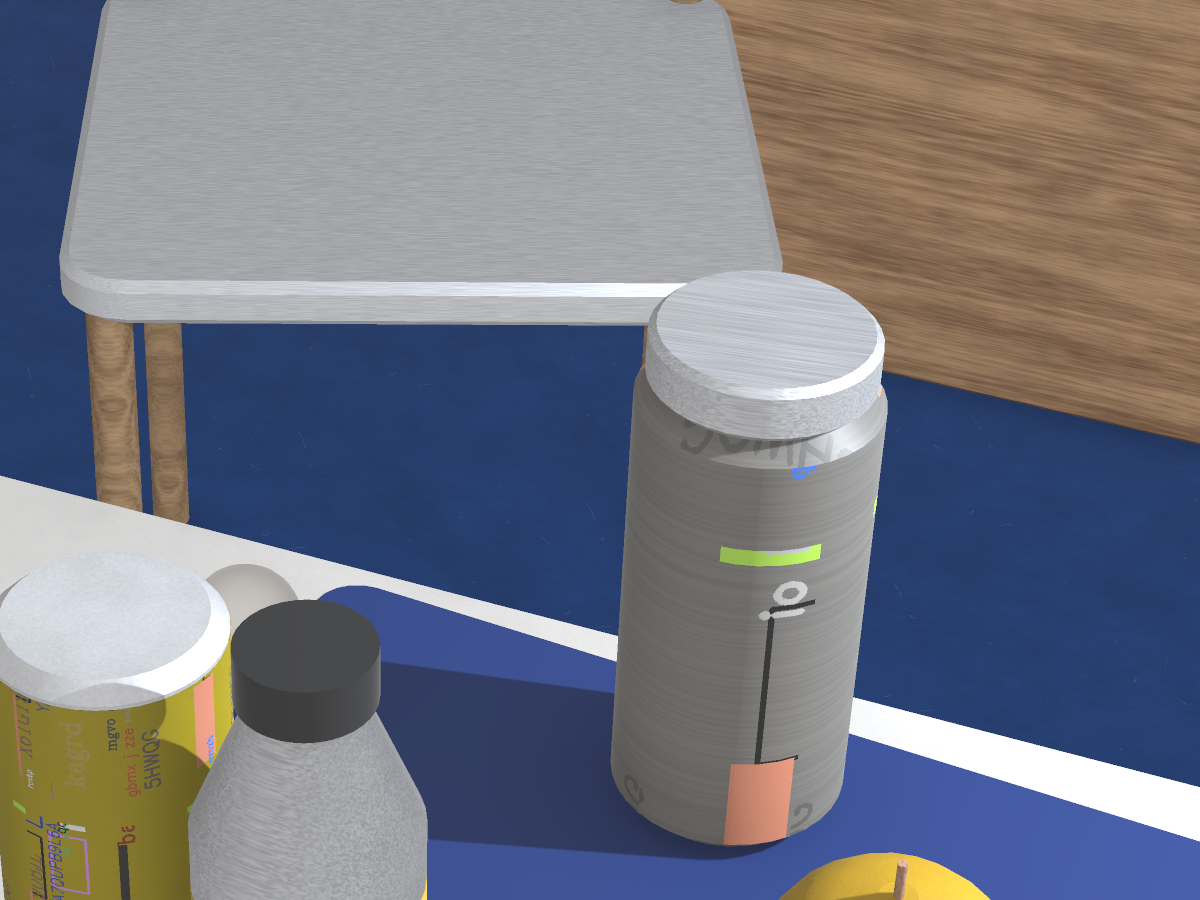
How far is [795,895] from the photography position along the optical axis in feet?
2.256

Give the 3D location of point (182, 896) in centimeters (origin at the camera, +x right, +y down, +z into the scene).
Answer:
(-9.2, 9.8, 64.8)

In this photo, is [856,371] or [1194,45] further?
[1194,45]

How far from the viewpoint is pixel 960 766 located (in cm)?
80.8

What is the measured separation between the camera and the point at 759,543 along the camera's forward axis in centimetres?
71.3

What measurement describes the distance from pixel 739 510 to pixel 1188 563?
169.2 cm

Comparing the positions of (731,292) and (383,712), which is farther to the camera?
(383,712)

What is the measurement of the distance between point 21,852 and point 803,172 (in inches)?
74.02

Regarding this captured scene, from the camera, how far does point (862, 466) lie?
0.714 m

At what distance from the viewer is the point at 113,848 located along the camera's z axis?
0.633m

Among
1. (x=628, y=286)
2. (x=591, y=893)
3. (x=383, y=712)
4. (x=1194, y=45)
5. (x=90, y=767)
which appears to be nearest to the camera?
(x=90, y=767)

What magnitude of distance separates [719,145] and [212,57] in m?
0.353

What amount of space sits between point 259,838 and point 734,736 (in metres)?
0.184

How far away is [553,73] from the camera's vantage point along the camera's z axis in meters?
1.990

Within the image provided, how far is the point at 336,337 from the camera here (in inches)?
100.76

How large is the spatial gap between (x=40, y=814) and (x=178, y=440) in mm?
1660

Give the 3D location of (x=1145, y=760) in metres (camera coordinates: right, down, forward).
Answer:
(0.396, 0.226, 2.139)

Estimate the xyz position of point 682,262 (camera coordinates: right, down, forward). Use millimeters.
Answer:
(50, -114, 1793)

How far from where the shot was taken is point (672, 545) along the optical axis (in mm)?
723

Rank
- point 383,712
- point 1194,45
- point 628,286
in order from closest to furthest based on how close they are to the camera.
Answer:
point 383,712
point 628,286
point 1194,45

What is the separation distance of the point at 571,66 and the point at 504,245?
245mm

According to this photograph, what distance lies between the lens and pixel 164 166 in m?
1.862

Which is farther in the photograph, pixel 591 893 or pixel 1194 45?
pixel 1194 45
